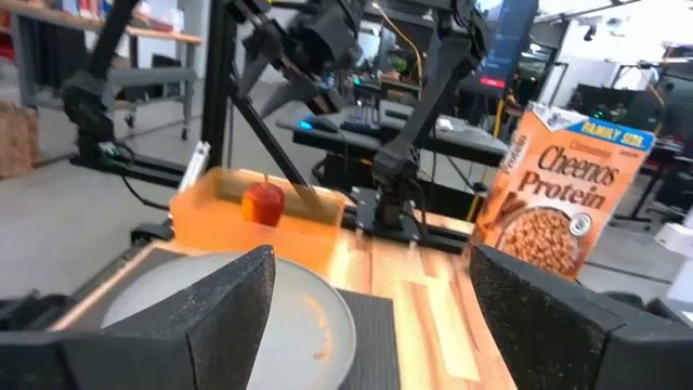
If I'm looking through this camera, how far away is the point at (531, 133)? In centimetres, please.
53
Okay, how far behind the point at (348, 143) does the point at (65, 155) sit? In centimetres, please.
150
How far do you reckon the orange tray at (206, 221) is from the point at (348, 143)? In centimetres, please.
67
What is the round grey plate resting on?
The plate is resting on a dark mat on the table.
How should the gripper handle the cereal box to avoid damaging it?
It should grip the box gently by its sides so that the cardboard is not crushed.
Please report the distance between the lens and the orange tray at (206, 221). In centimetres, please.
52
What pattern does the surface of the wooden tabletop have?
Light and dark wood strips
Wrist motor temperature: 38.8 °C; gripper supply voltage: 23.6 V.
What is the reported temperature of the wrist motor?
38.8 °C
